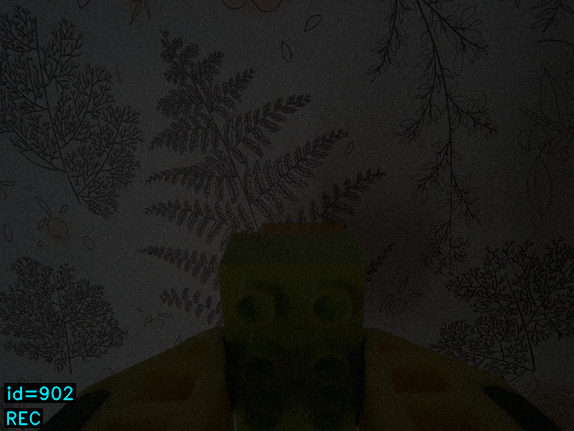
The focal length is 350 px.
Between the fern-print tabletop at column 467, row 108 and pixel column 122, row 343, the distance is one hundred seventy-two millimetres.
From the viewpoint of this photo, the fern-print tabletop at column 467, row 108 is one hundred eighteen millimetres away.
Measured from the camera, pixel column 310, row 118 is one hundred twenty-three millimetres away.
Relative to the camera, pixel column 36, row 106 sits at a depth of one hundred twenty-eight millimetres.
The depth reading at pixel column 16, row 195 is one hundred forty millimetres.
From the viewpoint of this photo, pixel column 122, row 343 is one hundred sixty millimetres away.
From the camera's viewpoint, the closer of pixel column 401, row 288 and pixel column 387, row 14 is pixel column 387, row 14.
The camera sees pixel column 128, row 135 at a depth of one hundred twenty-nine millimetres.
